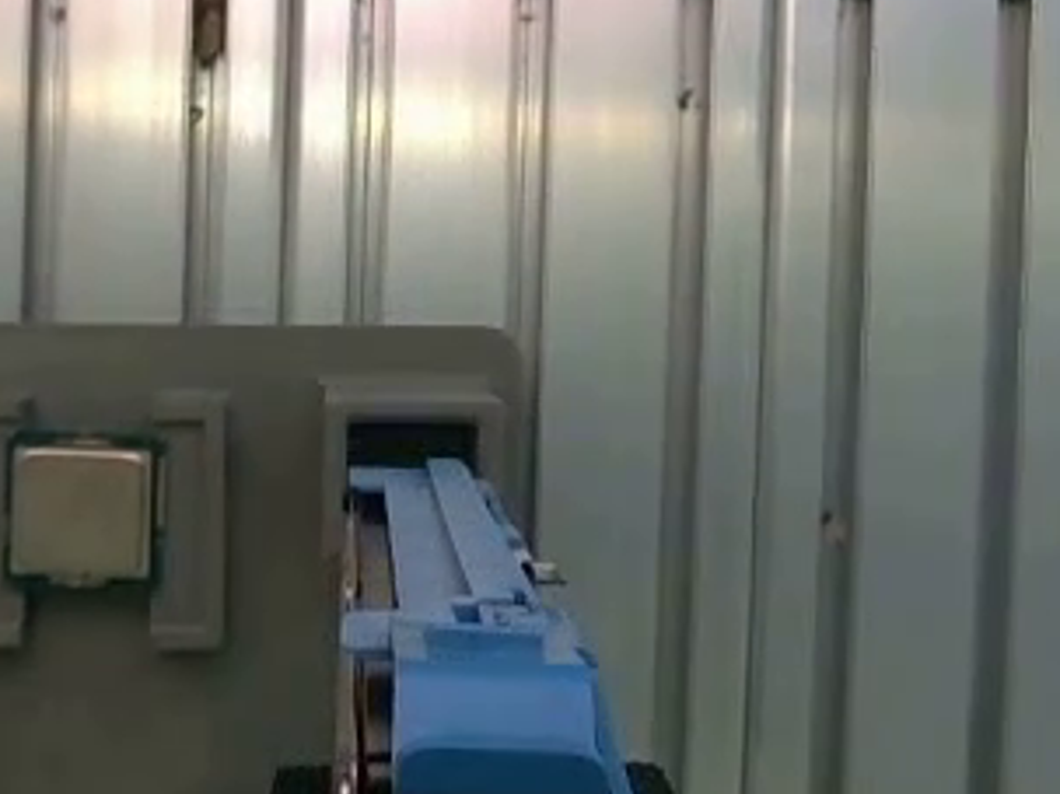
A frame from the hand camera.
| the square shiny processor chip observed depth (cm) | 32 |
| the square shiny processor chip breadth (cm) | 3 |
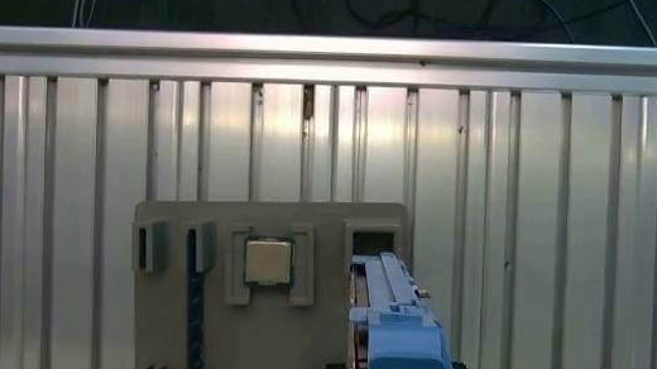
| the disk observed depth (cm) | 14 |
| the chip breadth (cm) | 4 |
